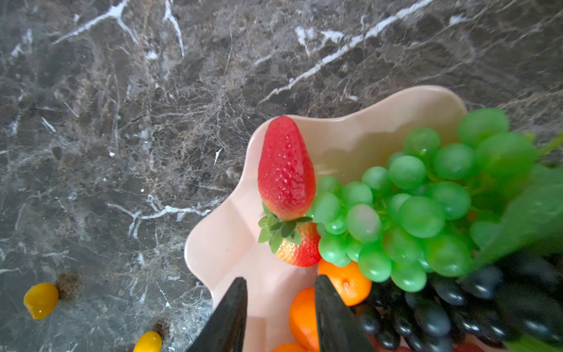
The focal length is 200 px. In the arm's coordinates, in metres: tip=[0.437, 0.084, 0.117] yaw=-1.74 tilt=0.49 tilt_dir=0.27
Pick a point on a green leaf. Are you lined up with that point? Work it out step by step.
Green leaf: pixel (274, 242)
Going straight down, the gripper lands at: (295, 244)
Offset right in the picture ≈ -0.015 m
Offset up in the picture ≈ 0.003 m
Picture right, in the arm's axes = (cos(yaw), sin(yaw)) = (cos(-1.74), sin(-1.74)) = (-0.168, -0.986)
Picture up, in the arm's axes = (-sin(yaw), cos(yaw)) = (0.986, -0.168)
Move = offset right × picture right + offset up × picture up = -0.015 × (-0.168, -0.986) + 0.003 × (0.986, -0.168) = (0.005, 0.014) m
New position = tip + move = (0.437, 0.084) + (0.005, 0.014) = (0.442, 0.098) m
Length of the move = √(0.005² + 0.014²) = 0.015 m
Lined up (within 0.02 m)? 0.015 < 0.02, so yes
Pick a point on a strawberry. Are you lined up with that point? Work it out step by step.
Strawberry: pixel (286, 171)
Going straight down, the gripper lands at: (295, 244)
Offset right in the picture ≈ 0.000 m
Offset up in the picture ≈ 0.051 m
Picture right, in the arm's axes = (cos(yaw), sin(yaw)) = (cos(-1.74), sin(-1.74)) = (-0.168, -0.986)
Picture up, in the arm's axes = (-sin(yaw), cos(yaw)) = (0.986, -0.168)
Move = offset right × picture right + offset up × picture up = 0.000 × (-0.168, -0.986) + 0.051 × (0.986, -0.168) = (0.050, -0.009) m
New position = tip + move = (0.437, 0.084) + (0.050, -0.009) = (0.487, 0.075) m
Length of the move = √(0.050² + (-0.009)²) = 0.051 m
Lined up (within 0.02 m)? 0.051 ≥ 0.02, so no
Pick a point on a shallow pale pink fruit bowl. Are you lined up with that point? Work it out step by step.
Shallow pale pink fruit bowl: pixel (350, 143)
Going straight down, the gripper lands at: (295, 244)
Offset right in the picture ≈ 0.039 m
Offset up in the picture ≈ 0.070 m
Picture right, in the arm's axes = (cos(yaw), sin(yaw)) = (cos(-1.74), sin(-1.74)) = (-0.168, -0.986)
Picture up, in the arm's axes = (-sin(yaw), cos(yaw)) = (0.986, -0.168)
Move = offset right × picture right + offset up × picture up = 0.039 × (-0.168, -0.986) + 0.070 × (0.986, -0.168) = (0.062, -0.050) m
New position = tip + move = (0.437, 0.084) + (0.062, -0.050) = (0.499, 0.034) m
Length of the move = √(0.062² + (-0.050)²) = 0.080 m
Lined up (within 0.02 m)? 0.080 ≥ 0.02, so no
